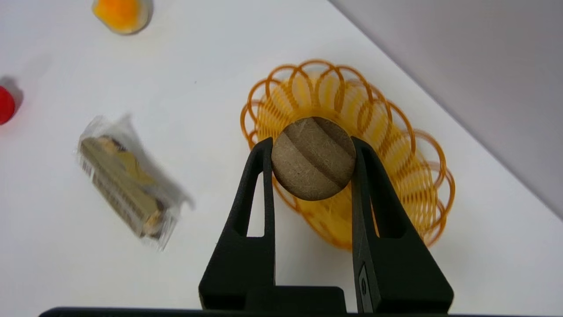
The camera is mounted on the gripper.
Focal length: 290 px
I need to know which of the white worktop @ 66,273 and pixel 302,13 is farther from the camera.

My answer is pixel 302,13.

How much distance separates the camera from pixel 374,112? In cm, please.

It's about 25.1 cm away.

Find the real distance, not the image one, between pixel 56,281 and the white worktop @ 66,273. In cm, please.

Just about 1.0 cm.

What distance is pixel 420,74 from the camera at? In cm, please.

I'd say 29.4 cm.

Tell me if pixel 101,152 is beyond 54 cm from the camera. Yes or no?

no

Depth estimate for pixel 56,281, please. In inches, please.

The depth is 10.1 in.

